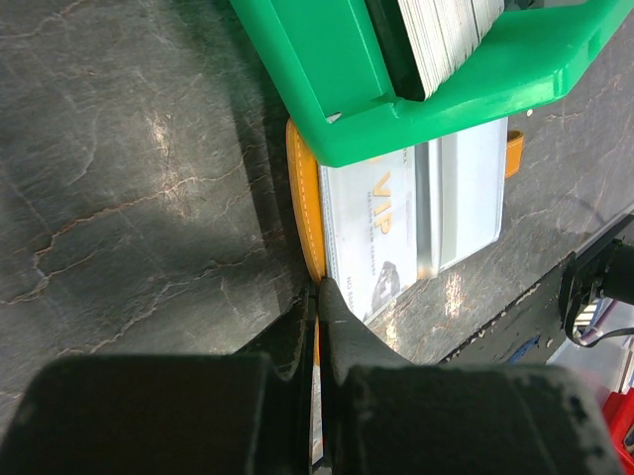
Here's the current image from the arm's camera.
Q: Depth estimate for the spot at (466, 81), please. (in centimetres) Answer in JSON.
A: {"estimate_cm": 11}
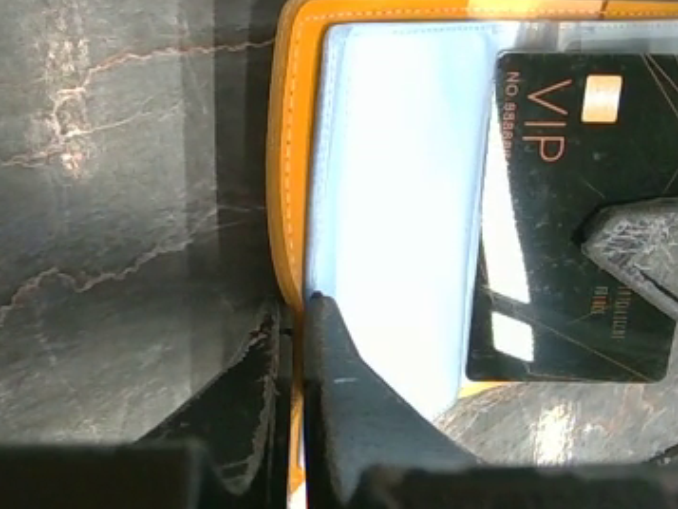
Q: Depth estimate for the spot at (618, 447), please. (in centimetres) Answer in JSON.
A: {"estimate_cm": 28}
